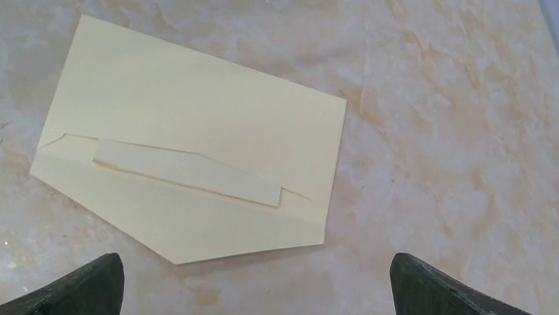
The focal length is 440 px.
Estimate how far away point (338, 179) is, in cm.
36.9
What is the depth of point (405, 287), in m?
0.137
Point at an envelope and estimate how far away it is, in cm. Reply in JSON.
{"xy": [194, 128], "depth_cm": 34.0}
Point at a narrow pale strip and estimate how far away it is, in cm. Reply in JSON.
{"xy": [188, 171], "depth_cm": 33.4}
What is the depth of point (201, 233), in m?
0.329
